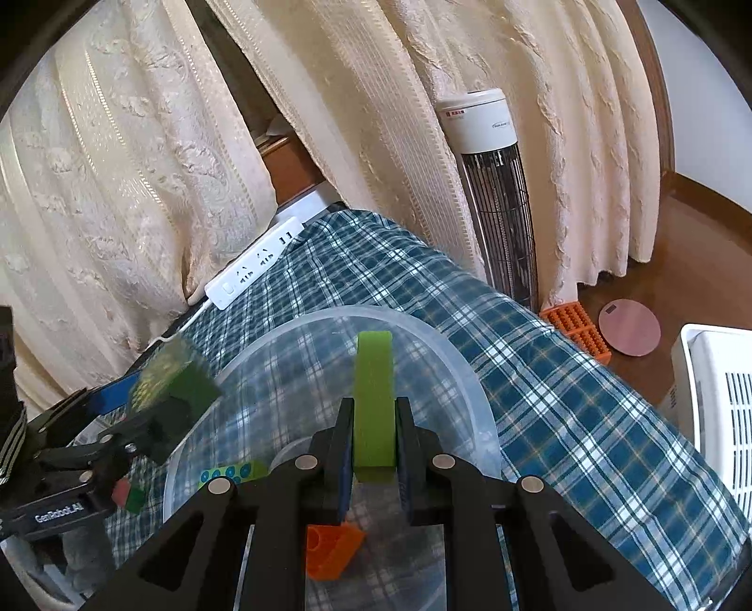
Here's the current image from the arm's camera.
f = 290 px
Question: Camera-to-green block near (374, 440) range?
(A) 19.9 centimetres
(B) 9.3 centimetres
(C) 4.4 centimetres
(D) 42.5 centimetres
Answer: (B) 9.3 centimetres

Question: To pick up the green block near (374, 440), how wide is it across?
Answer: 1.4 centimetres

